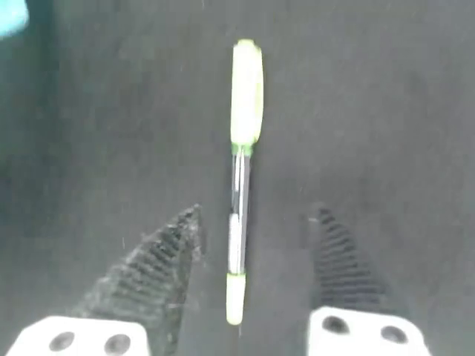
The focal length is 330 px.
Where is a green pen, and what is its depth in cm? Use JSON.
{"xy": [242, 185], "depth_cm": 17.9}
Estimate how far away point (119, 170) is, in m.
0.172
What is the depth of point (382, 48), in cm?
17.3
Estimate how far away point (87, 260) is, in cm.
18.1
